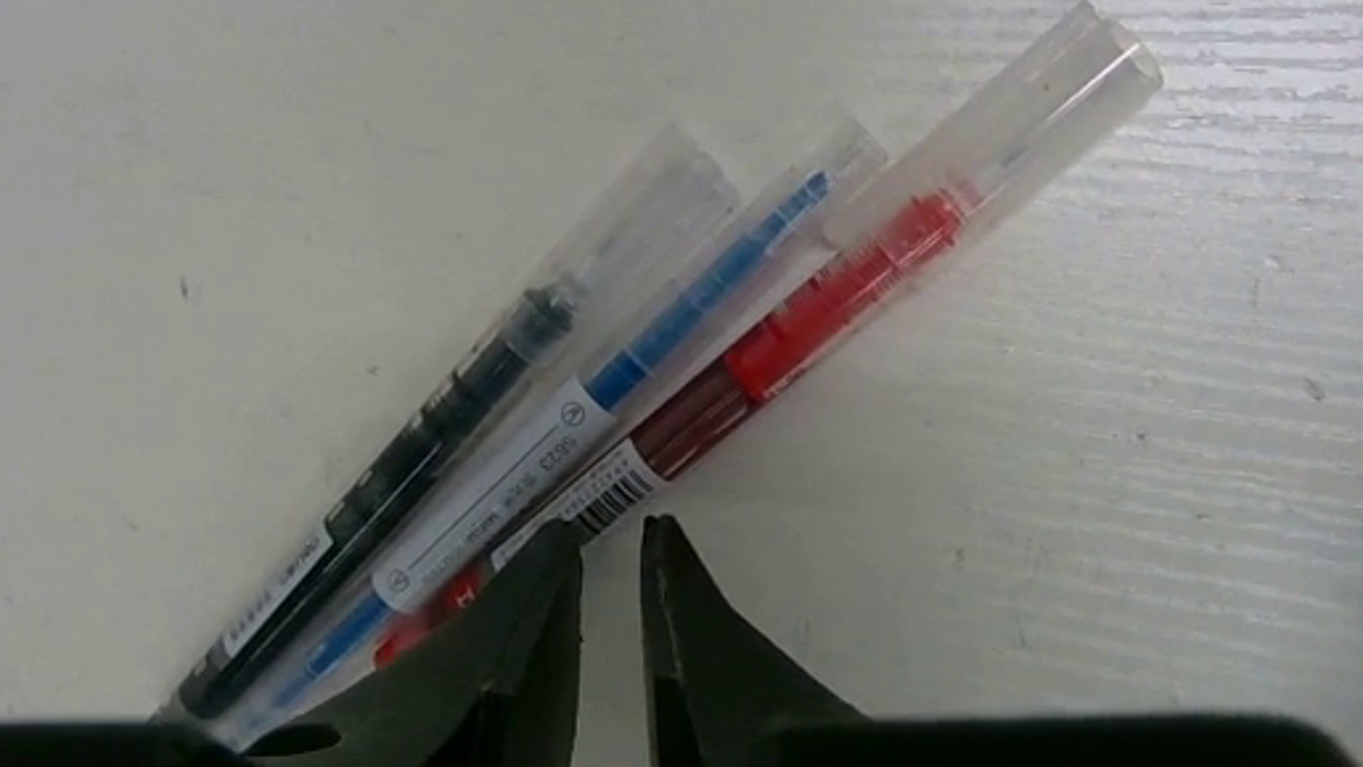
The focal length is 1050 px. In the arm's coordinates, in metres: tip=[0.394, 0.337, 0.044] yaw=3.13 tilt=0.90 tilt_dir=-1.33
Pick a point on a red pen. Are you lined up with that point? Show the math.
Red pen: at (1081, 80)
Where the gripper would land if lowered straight down: (625, 533)
Error right in the image: about 0.063 m
Error up in the image: about 0.061 m
Image right, in the arm's axes = (cos(yaw), sin(yaw)) = (cos(3.13), sin(3.13)) = (-1.000, 0.012)
Image up, in the arm's axes = (-sin(yaw), cos(yaw)) = (-0.012, -1.000)
Move = error right * image right + error up * image up = 0.063 * (-1.000, 0.012) + 0.061 * (-0.012, -1.000) = (-0.064, -0.060) m
New position = tip + move = (0.394, 0.337) + (-0.064, -0.060) = (0.330, 0.277) m
Length of the move = sqrt((-0.064)^2 + (-0.060)^2) = 0.088 m
Lined up (within 0.02 m)? 0.088 >= 0.02, so no
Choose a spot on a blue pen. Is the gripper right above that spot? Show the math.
Blue pen: at (575, 421)
Where the gripper would land if lowered straight down: (625, 533)
Error right in the image: about -0.007 m
Error up in the image: about 0.017 m
Image right, in the arm's axes = (cos(yaw), sin(yaw)) = (cos(3.13), sin(3.13)) = (-1.000, 0.012)
Image up, in the arm's axes = (-sin(yaw), cos(yaw)) = (-0.012, -1.000)
Move = error right * image right + error up * image up = -0.007 * (-1.000, 0.012) + 0.017 * (-0.012, -1.000) = (0.007, -0.017) m
New position = tip + move = (0.394, 0.337) + (0.007, -0.017) = (0.401, 0.320) m
Length of the move = sqrt(0.007^2 + (-0.017)^2) = 0.018 m
Lined up (within 0.02 m)? 0.018 < 0.02, so yes
